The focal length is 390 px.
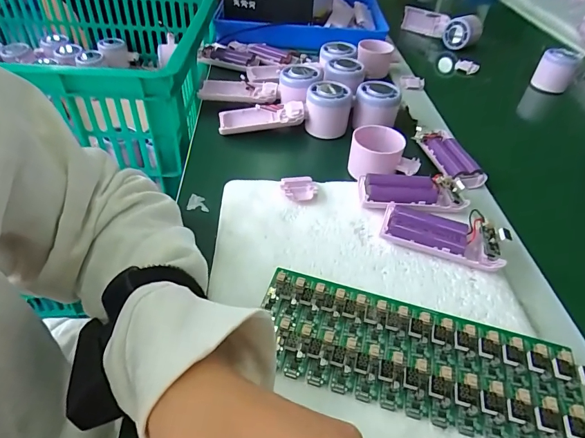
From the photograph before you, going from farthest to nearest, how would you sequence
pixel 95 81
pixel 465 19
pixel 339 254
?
pixel 465 19, pixel 95 81, pixel 339 254

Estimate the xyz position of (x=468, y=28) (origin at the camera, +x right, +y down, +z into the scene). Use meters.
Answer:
(0.331, -0.358, 0.731)

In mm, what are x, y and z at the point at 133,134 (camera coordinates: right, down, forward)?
(-215, -115, 527)

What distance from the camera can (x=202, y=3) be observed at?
0.773 m

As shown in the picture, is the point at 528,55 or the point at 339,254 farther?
the point at 528,55

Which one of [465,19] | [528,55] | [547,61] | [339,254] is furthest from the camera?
[528,55]

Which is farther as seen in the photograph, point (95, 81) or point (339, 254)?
point (95, 81)

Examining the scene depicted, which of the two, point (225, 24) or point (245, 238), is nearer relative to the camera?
point (245, 238)

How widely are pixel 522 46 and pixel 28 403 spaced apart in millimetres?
1347

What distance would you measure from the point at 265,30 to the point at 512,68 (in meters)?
0.857

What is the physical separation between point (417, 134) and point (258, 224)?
0.792 feet

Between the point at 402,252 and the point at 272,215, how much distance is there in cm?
12.5

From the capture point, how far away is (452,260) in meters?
0.333

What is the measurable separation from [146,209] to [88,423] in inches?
5.60

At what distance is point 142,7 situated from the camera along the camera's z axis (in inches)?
30.89

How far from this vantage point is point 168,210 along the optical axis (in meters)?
0.307

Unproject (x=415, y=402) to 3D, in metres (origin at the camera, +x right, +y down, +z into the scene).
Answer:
(0.077, 0.116, 0.245)

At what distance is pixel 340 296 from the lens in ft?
0.970

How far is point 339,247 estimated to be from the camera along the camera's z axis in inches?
13.56

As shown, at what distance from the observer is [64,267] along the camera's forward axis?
268mm

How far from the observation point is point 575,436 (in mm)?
227

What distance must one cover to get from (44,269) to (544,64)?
0.737 m

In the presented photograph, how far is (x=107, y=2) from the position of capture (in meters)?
0.771
